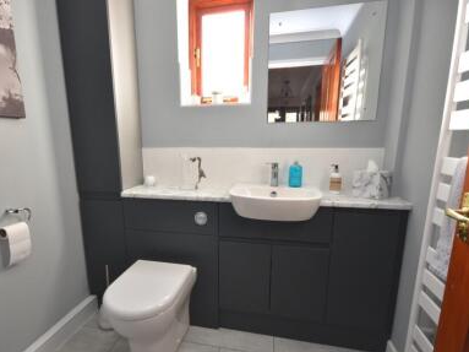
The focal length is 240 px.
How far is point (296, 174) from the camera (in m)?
1.49
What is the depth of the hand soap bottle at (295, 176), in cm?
151.8
